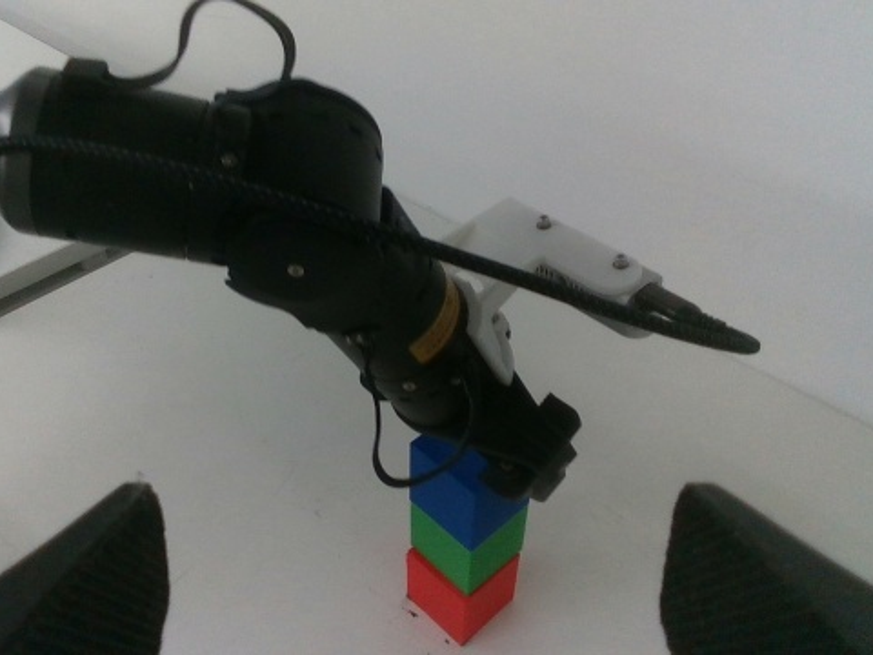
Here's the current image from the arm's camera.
The white wrist-camera bracket @ column 562, row 257 within 60 cm of the fingers' ends? Answer yes or no.
Answer: yes
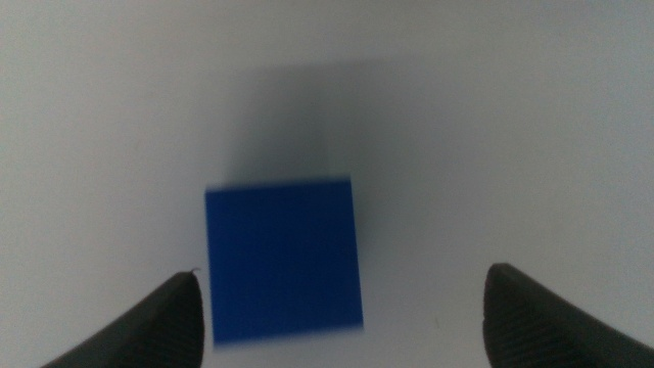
The blue cube within 8 cm of the fingers' ends? Answer yes or no.
Answer: yes
